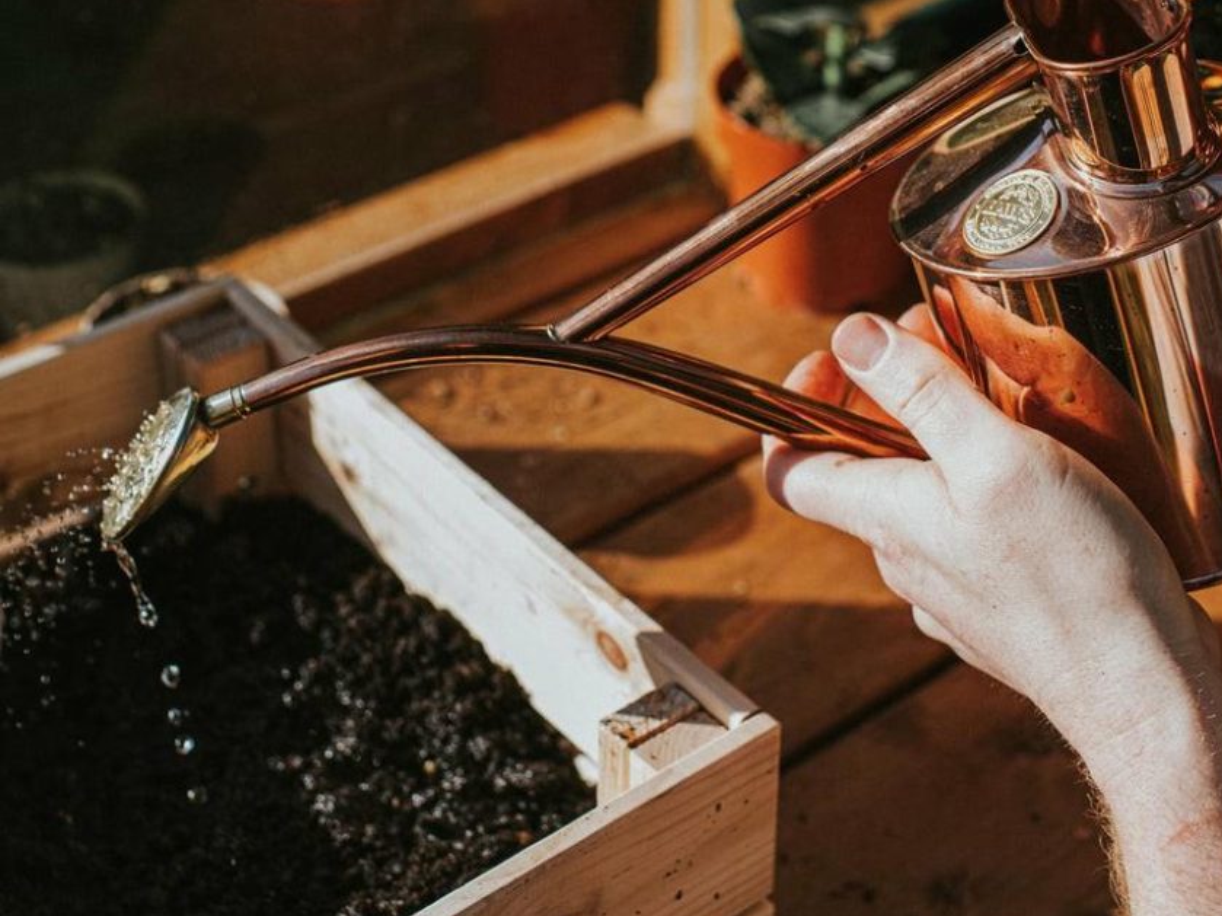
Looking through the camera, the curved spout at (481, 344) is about 78.0 cm away.
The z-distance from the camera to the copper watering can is 77.0 cm.
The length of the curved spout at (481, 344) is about 21.6 cm.
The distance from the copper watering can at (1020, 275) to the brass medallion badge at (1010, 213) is 2.4 cm.
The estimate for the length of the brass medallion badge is 3.1 cm.
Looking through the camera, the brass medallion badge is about 78.6 cm away.
